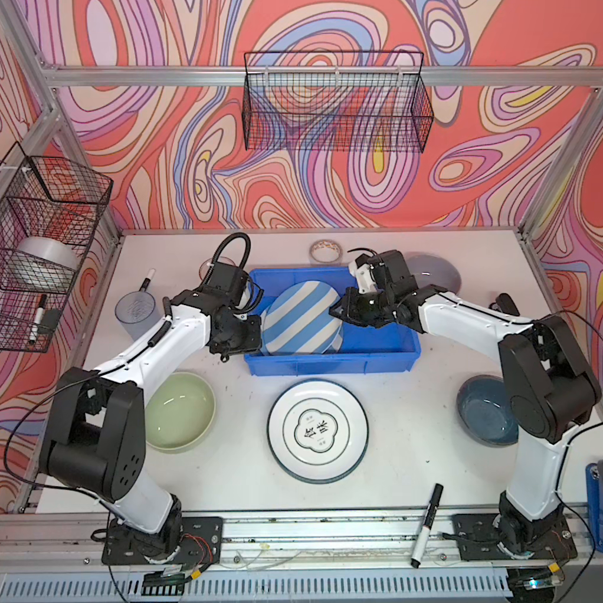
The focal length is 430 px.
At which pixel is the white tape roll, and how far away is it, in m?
(48, 262), 0.704 m
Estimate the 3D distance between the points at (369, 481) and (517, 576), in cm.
27.7
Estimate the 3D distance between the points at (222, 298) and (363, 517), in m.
0.479
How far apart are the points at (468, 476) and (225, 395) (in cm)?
50.6
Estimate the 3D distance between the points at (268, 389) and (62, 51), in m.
0.827
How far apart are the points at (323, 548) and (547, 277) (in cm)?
92.0
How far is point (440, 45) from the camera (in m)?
0.916
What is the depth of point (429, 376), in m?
0.952
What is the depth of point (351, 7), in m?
0.866
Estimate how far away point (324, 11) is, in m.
0.869
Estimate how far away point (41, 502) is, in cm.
78.8
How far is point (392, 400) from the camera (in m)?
0.915
